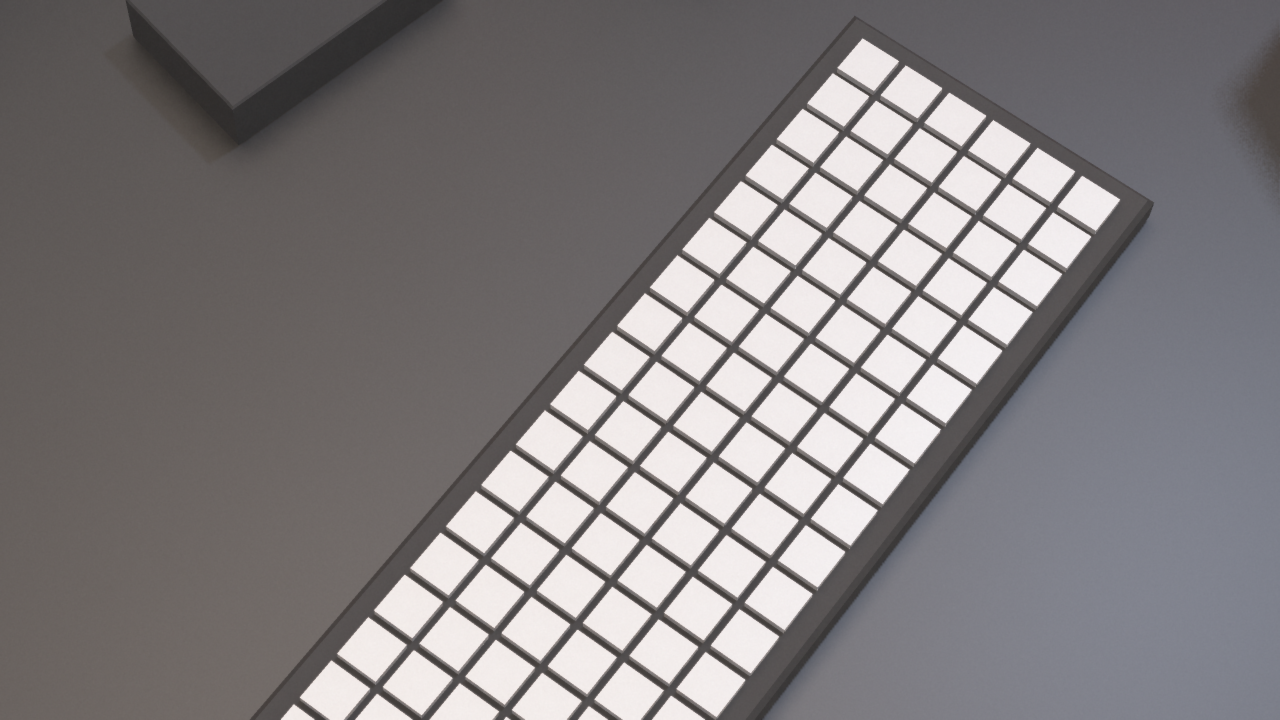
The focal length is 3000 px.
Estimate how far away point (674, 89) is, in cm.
109.7
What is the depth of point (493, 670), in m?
0.97
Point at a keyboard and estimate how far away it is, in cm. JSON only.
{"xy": [740, 418], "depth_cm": 102.1}
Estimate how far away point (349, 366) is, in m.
1.04
